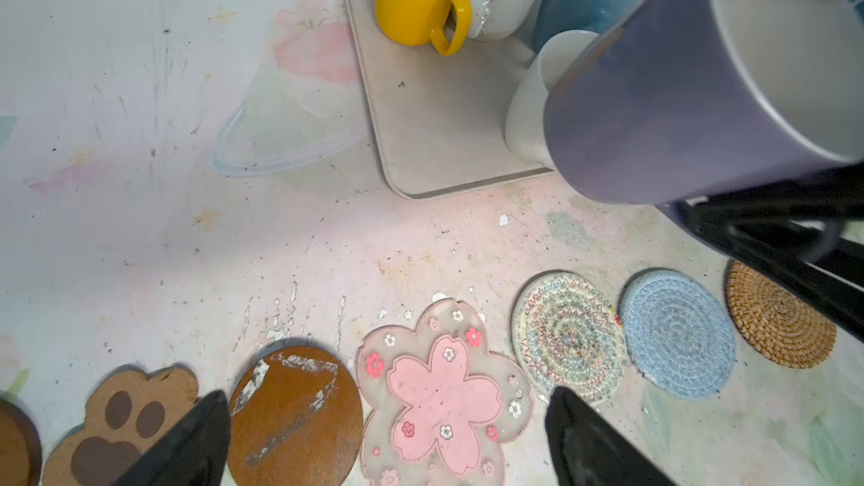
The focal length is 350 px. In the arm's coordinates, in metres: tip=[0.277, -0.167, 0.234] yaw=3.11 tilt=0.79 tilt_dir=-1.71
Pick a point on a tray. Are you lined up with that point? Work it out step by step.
Tray: at (439, 102)
Where the gripper would land if it went straight down: (357, 347)
Offset right in the image ≈ 0.085 m
Offset up in the image ≈ 0.229 m
Image right, in the arm's axes = (cos(yaw), sin(yaw)) = (cos(3.11), sin(3.11)) = (-1.000, 0.032)
Image up, in the arm's axes = (-sin(yaw), cos(yaw)) = (-0.032, -1.000)
Move = offset right × image right + offset up × image up = 0.085 × (-1.000, 0.032) + 0.229 × (-0.032, -1.000) = (-0.092, -0.226) m
Target = tip + move = (0.277, -0.167) + (-0.092, -0.226) = (0.185, -0.393) m
Length of the move = √((-0.092)² + (-0.226)²) = 0.244 m
Lined up (within 0.02 m)? 0.244 ≥ 0.02, so no
